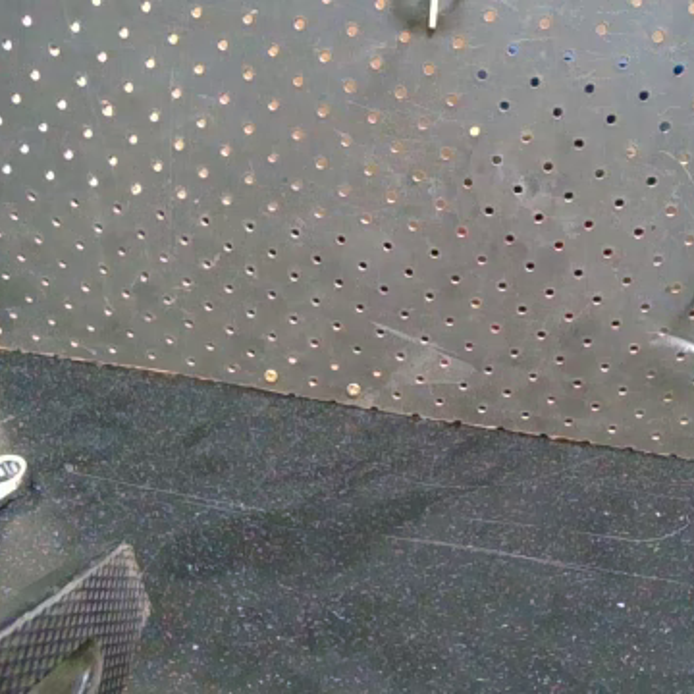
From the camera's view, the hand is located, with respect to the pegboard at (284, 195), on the right.
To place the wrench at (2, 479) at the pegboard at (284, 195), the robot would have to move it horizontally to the right in the image.
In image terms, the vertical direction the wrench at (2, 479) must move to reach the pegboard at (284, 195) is up.
